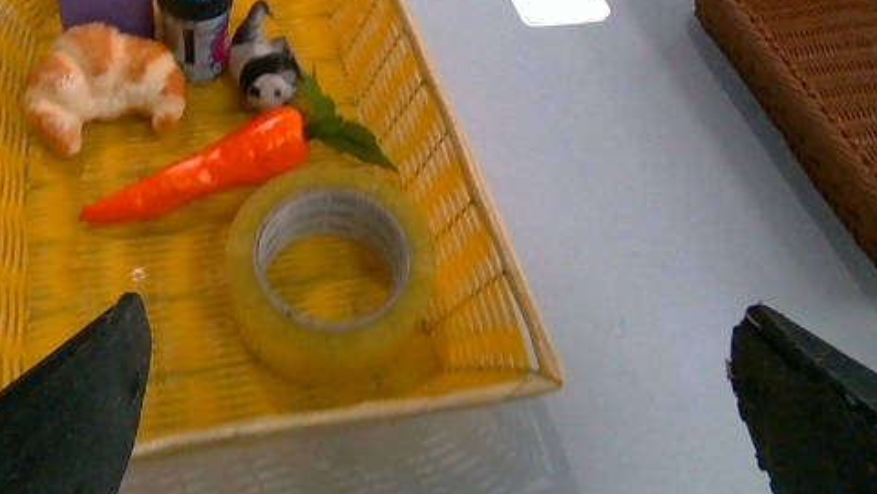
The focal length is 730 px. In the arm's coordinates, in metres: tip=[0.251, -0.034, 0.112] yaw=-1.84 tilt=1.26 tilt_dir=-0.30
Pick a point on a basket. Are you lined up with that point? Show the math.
Basket: at (10, 273)
Spot straight below the gripper: below the picture
Error right in the picture ≈ -0.173 m
Error up in the picture ≈ 0.171 m
Picture right, in the arm's axes = (cos(yaw), sin(yaw)) = (cos(-1.84), sin(-1.84)) = (-0.266, -0.964)
Picture up, in the arm's axes = (-sin(yaw), cos(yaw)) = (0.964, -0.266)
Move = error right × picture right + error up × picture up = -0.173 × (-0.266, -0.964) + 0.171 × (0.964, -0.266) = (0.211, 0.121) m
Target = tip + move = (0.251, -0.034) + (0.211, 0.121) = (0.462, 0.087) m
Length of the move = √(0.211² + 0.121²) = 0.243 m
Lined up (within 0.02 m)? 0.243 ≥ 0.02, so no
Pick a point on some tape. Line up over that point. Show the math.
Tape: at (315, 200)
Spot straight below the gripper: below the picture
Error right in the picture ≈ -0.011 m
Error up in the picture ≈ 0.213 m
Picture right, in the arm's axes = (cos(yaw), sin(yaw)) = (cos(-1.84), sin(-1.84)) = (-0.266, -0.964)
Picture up, in the arm's axes = (-sin(yaw), cos(yaw)) = (0.964, -0.266)
Move = error right × picture right + error up × picture up = -0.011 × (-0.266, -0.964) + 0.213 × (0.964, -0.266) = (0.208, -0.046) m
Target = tip + move = (0.251, -0.034) + (0.208, -0.046) = (0.459, -0.080) m
Length of the move = √(0.208² + (-0.046)²) = 0.213 m
Lined up to begin with (within 0.02 m)? 0.213 ≥ 0.02, so no
